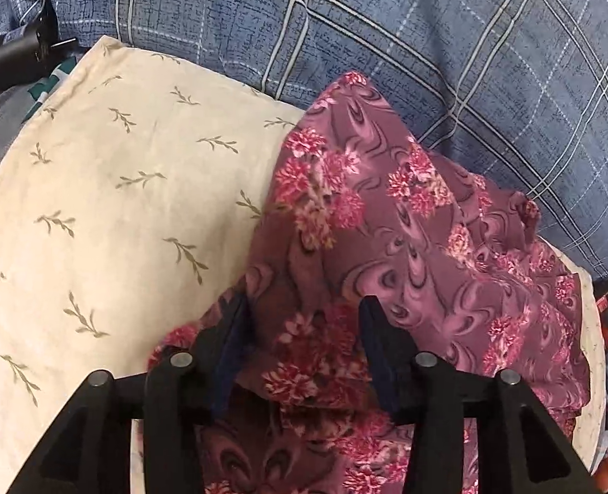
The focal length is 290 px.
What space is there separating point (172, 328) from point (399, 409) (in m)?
0.10

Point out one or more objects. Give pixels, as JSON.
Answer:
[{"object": "large blue plaid pillow", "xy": [414, 20]}]

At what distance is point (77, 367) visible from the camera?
9.8 centimetres

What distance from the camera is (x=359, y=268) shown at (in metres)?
0.13

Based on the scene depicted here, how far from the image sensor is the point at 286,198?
0.14 meters

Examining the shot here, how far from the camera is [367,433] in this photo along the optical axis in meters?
0.11

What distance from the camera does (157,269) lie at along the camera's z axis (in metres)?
0.13

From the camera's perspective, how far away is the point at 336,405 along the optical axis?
11.2 cm

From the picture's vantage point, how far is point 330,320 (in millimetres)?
121

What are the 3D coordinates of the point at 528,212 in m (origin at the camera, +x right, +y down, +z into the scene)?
(0.213, -0.029, 0.219)

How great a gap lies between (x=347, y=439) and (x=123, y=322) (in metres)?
0.12

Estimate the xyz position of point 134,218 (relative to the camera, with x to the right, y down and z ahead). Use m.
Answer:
(-0.087, -0.014, 0.133)

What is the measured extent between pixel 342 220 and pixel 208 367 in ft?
0.30

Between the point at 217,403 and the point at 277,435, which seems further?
the point at 277,435

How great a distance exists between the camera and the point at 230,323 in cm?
9.3

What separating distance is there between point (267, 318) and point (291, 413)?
4.5cm

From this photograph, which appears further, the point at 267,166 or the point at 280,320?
the point at 267,166

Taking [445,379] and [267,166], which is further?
[267,166]
